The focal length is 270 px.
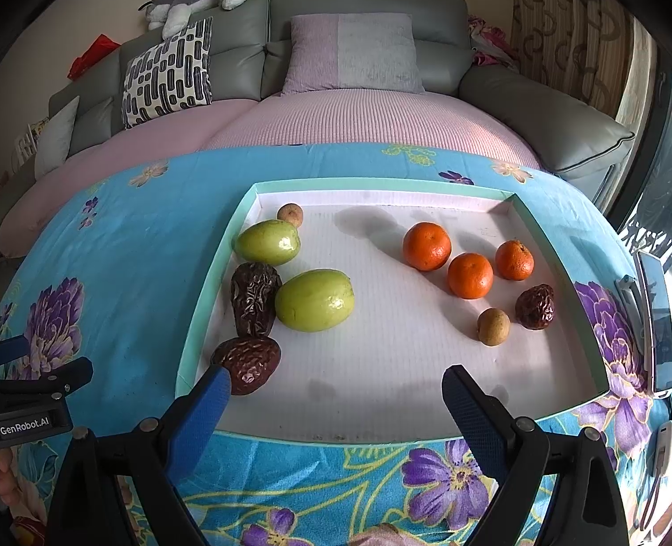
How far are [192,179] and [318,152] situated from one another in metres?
0.19

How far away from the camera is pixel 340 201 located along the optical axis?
279 mm

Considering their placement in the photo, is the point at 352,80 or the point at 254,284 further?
the point at 352,80

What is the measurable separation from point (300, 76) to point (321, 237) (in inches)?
26.16

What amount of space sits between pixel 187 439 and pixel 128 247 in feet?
0.98

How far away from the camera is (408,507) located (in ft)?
0.35

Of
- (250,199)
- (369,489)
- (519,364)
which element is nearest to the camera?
(369,489)

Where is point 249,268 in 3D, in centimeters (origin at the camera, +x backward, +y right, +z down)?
(-18.4, -6.0, -0.4)

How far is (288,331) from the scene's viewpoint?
18.5cm

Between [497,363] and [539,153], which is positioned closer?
[497,363]

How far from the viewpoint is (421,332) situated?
18.1cm

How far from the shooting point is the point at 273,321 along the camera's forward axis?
0.18 meters

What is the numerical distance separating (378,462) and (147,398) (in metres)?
0.17

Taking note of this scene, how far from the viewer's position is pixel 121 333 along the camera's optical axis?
18.3 centimetres

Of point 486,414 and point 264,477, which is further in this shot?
point 264,477

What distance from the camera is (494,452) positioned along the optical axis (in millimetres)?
58

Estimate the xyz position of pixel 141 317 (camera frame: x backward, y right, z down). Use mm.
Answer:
(-194, -173, 37)

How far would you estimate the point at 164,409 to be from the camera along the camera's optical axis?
5.71 inches

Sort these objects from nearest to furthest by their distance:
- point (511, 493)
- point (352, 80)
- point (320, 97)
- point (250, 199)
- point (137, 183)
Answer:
point (511, 493) → point (250, 199) → point (137, 183) → point (320, 97) → point (352, 80)

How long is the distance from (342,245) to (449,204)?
13.3cm

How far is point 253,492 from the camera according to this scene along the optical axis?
0.373 ft

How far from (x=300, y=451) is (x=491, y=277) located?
178mm

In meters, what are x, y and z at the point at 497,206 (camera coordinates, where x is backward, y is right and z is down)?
(-0.269, 0.187, -0.079)
